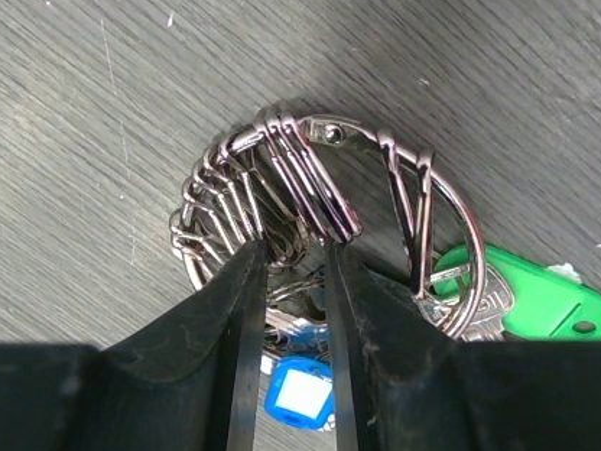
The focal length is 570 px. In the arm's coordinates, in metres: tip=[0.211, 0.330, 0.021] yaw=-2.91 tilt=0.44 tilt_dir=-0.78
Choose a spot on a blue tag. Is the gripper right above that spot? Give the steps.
Blue tag: pixel (299, 396)
Going straight down, the gripper lands at: (303, 234)
Gap right in the image ≈ 0.000 m
Gap up in the image ≈ -0.062 m
Image right, in the arm's axes = (cos(yaw), sin(yaw)) = (cos(-2.91), sin(-2.91)) = (-0.973, -0.230)
Image up, in the arm's axes = (-sin(yaw), cos(yaw)) = (0.230, -0.973)
Move = gap right × image right + gap up × image up = 0.000 × (-0.973, -0.230) + (-0.062) × (0.230, -0.973) = (-0.014, 0.060) m
New position = tip + move = (0.211, 0.330) + (-0.014, 0.060) = (0.197, 0.390) m
Length of the move = √((-0.014)² + 0.060²) = 0.062 m
Lined up (within 0.02 m)? 0.062 ≥ 0.02, so no
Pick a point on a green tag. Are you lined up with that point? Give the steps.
Green tag: pixel (556, 308)
Going straight down, the gripper lands at: (303, 234)
Gap right in the image ≈ 0.069 m
Gap up in the image ≈ -0.013 m
Image right, in the arm's axes = (cos(yaw), sin(yaw)) = (cos(-2.91), sin(-2.91)) = (-0.973, -0.230)
Image up, in the arm's axes = (-sin(yaw), cos(yaw)) = (0.230, -0.973)
Move = gap right × image right + gap up × image up = 0.069 × (-0.973, -0.230) + (-0.013) × (0.230, -0.973) = (-0.070, -0.003) m
New position = tip + move = (0.211, 0.330) + (-0.070, -0.003) = (0.141, 0.327) m
Length of the move = √((-0.070)² + (-0.003)²) = 0.070 m
Lined up (within 0.02 m)? 0.070 ≥ 0.02, so no
